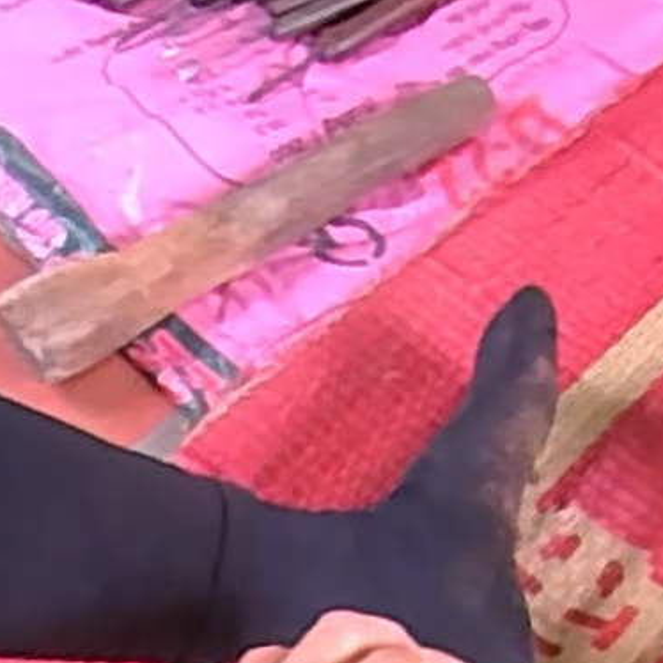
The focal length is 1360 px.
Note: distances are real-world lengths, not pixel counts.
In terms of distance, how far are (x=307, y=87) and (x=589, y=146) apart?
17.9cm

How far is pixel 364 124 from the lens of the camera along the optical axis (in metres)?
0.812

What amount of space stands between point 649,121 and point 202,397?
0.329 m

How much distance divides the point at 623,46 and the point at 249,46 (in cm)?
24.2

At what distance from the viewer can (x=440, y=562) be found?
590 mm

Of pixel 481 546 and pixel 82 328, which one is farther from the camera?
pixel 82 328

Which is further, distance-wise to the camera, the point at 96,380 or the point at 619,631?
the point at 96,380

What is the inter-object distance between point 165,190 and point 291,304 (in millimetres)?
107

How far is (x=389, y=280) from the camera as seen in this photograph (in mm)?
765

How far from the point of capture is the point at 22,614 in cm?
51.8

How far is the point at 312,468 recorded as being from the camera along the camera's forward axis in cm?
69.6

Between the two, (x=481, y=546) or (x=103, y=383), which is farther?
(x=103, y=383)

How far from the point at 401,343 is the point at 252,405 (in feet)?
0.288

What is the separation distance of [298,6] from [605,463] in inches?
15.35

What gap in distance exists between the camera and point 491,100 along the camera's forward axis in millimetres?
832

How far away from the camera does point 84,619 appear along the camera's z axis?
52.9cm

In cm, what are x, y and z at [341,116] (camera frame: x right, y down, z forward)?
(0.6, -13.2, 83.3)

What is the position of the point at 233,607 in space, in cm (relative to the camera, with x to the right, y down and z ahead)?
(-4.0, 11.1, 55.2)

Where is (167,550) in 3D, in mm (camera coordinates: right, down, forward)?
(-64, 86, 538)

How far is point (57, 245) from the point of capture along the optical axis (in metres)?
0.776

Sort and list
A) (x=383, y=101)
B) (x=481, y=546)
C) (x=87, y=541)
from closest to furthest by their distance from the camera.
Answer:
(x=87, y=541), (x=481, y=546), (x=383, y=101)

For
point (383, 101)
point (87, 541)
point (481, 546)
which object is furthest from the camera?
point (383, 101)

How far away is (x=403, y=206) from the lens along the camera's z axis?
0.801 meters
